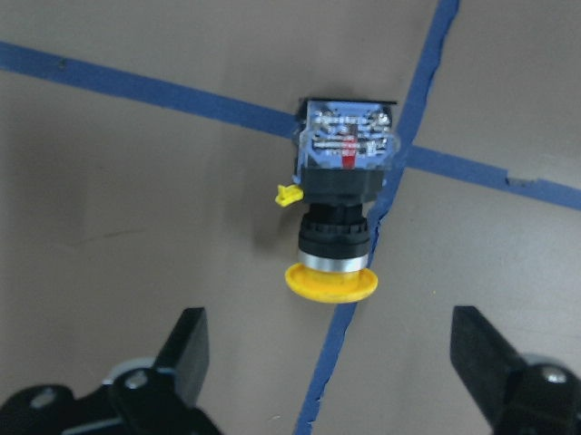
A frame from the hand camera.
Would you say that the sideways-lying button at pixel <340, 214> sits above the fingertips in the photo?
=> yes
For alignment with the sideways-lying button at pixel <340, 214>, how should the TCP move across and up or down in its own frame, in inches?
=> 0.2 in right, then 1.5 in up
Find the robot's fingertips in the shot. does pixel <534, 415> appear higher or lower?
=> lower
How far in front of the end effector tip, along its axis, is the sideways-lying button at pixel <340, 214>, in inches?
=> 0.6 in
